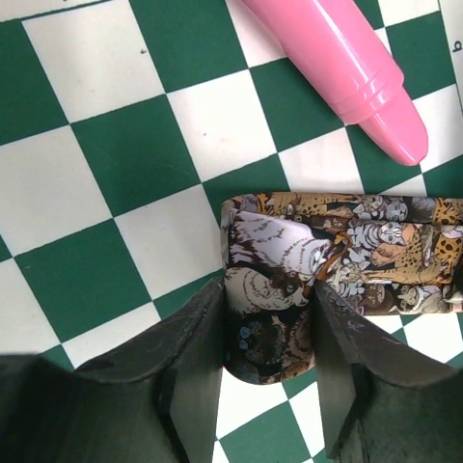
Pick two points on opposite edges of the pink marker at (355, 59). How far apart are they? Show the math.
Physical size ≈ 3.1 cm
Opposite edges: (317, 92), (380, 39)
Size in pixels = √((380 - 317)² + (92 - 39)²) = 82 px
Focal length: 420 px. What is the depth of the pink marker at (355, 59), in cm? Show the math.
Depth = focal length · physical size / size in pixels = 420 · 3.1 / 82 = 15.9 cm
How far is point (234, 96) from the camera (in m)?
0.172
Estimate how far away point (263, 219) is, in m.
0.122
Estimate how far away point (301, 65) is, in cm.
16.6
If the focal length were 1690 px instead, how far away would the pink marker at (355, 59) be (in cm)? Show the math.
Depth = focal length · physical size / size in pixels = 1690 · 3.1 / 82 = 63.9 cm
